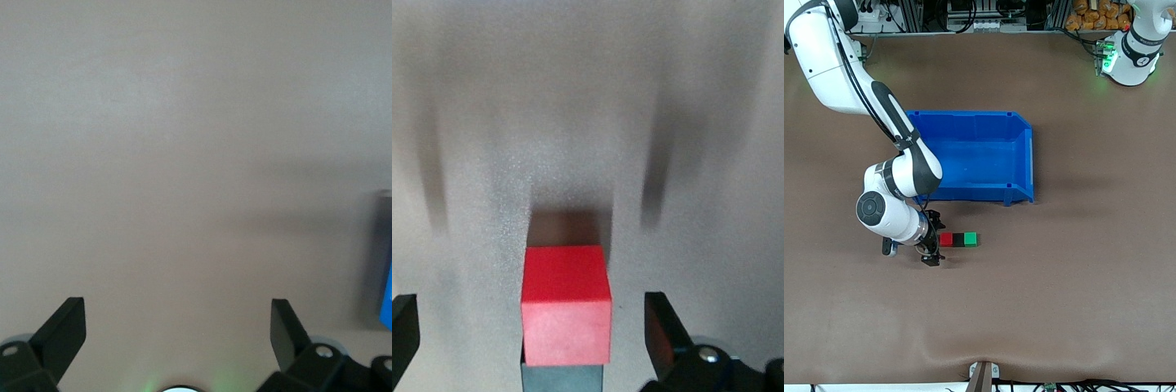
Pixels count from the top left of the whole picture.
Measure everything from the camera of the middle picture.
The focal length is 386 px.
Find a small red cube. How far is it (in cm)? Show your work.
Position in the image: (566, 315)
Opposite edges: (566, 244), (566, 365)
Span in the image = 365 − 244 = 121 px
Physical span ≈ 4.8 cm
Depth = focal length × physical span ÷ span in the image = 386 × 4.8 ÷ 121 = 15.3 cm
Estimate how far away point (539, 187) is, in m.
0.163
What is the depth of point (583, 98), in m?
0.148
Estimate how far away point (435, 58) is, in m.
0.142
